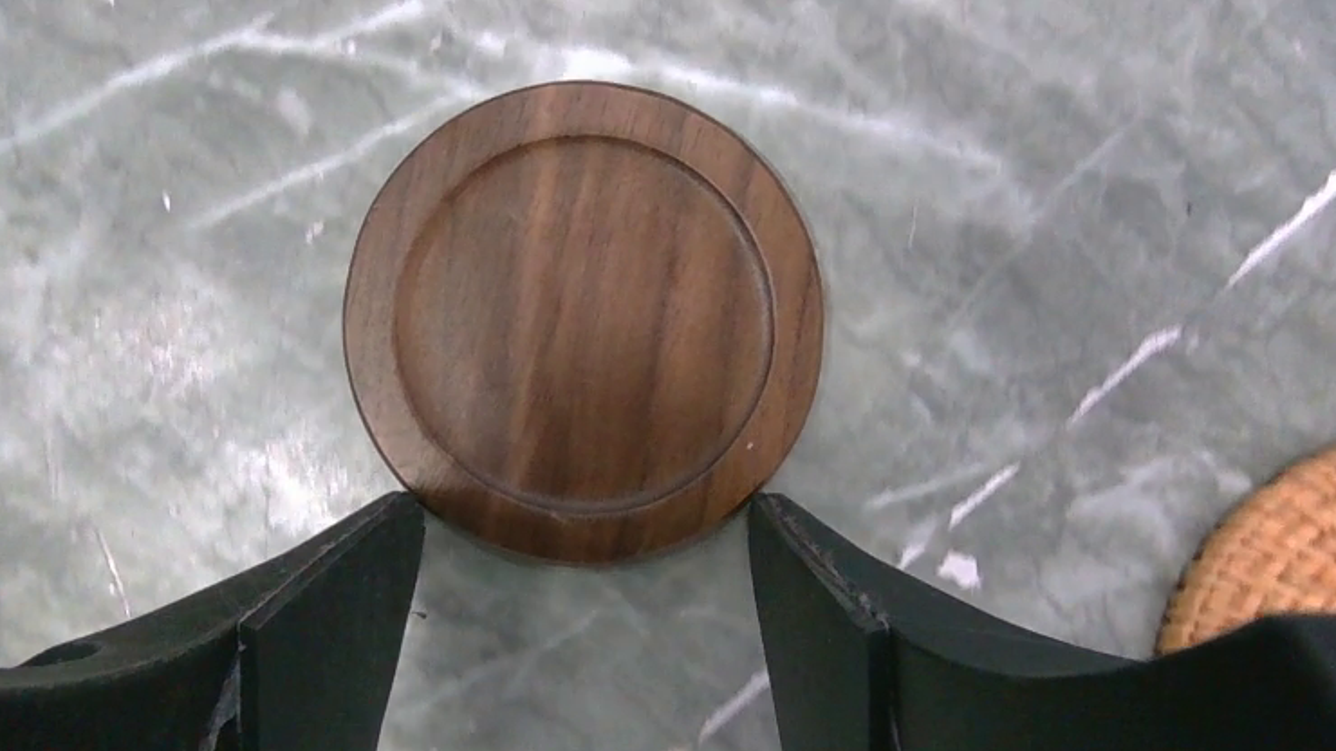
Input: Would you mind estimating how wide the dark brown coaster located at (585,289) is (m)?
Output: 0.090m
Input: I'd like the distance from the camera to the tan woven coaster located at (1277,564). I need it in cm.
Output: 14.8cm
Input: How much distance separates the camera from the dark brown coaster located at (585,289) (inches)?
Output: 5.8in
